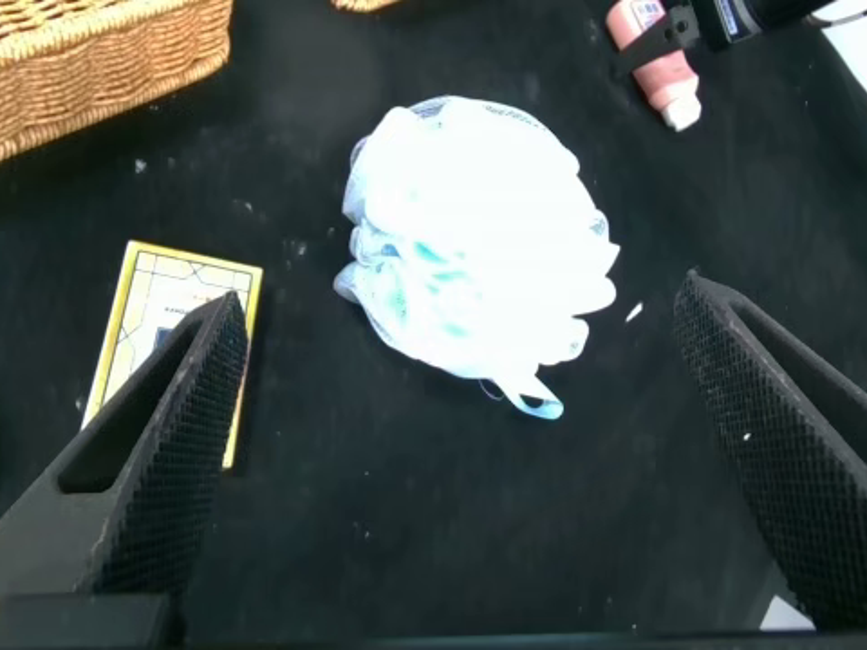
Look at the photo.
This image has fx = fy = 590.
The estimated width of the pouf is 5.9 in.
The picture puts the pouf at a depth of 10.2 in.
The camera depth at the box is 10.7 in.
